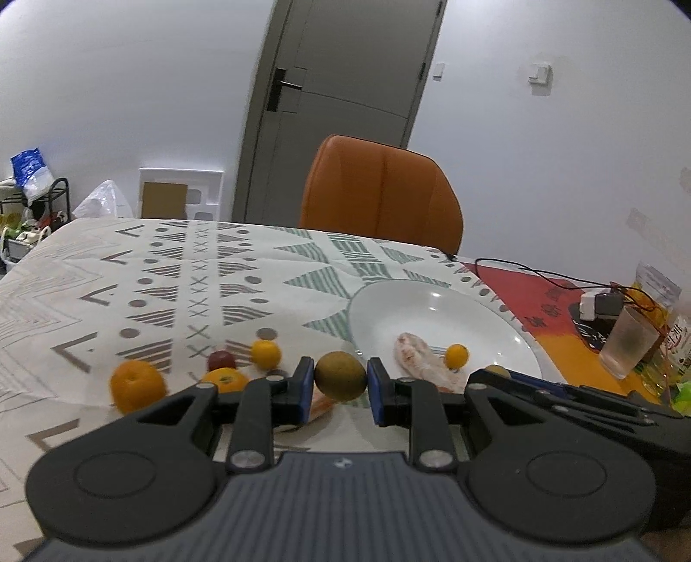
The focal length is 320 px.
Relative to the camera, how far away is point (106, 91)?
1048 millimetres

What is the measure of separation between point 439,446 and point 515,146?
1237 millimetres

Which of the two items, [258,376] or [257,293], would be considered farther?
[257,293]

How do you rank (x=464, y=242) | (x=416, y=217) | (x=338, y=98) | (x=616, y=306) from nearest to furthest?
1. (x=616, y=306)
2. (x=416, y=217)
3. (x=464, y=242)
4. (x=338, y=98)

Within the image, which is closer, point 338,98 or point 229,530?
point 229,530

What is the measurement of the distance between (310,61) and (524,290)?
4.766 ft

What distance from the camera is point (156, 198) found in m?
1.398

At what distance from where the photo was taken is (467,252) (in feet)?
4.153

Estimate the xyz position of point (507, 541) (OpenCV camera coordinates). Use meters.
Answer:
(0.026, 0.041, 0.034)

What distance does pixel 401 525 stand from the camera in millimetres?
42

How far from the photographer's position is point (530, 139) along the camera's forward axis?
0.907 metres

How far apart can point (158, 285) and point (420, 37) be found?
185.6 cm

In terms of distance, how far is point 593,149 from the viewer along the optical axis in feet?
2.198

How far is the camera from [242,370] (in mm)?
245

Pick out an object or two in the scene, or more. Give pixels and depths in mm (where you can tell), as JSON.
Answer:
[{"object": "white charger", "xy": [597, 304], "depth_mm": 505}, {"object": "glass", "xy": [627, 346]}, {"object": "red fruit", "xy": [221, 359], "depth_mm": 225}, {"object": "small orange fruit", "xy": [265, 352], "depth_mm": 247}, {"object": "white plate", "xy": [437, 293], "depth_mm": 365}, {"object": "round brown-green fruit", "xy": [340, 376], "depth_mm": 131}]

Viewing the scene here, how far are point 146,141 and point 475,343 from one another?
1682mm

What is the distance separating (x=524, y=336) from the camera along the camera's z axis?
368 millimetres

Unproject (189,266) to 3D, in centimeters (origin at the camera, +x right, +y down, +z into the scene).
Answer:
(-18.0, -2.6, 34.9)
